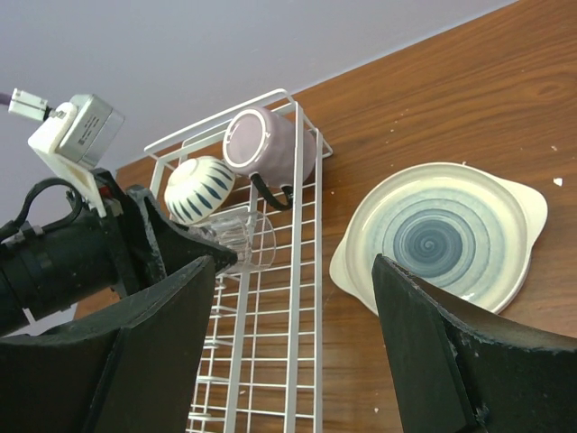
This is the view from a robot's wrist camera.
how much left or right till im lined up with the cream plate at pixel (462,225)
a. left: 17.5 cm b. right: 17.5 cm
b
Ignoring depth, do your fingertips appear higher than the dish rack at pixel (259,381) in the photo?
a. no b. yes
b
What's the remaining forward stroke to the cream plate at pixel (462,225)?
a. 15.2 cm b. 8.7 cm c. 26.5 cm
a
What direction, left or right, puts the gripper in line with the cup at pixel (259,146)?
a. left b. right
a
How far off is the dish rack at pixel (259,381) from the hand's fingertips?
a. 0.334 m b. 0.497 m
a
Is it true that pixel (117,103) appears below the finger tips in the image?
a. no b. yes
a
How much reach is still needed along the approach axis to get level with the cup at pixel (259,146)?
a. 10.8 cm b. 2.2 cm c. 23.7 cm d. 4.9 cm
c
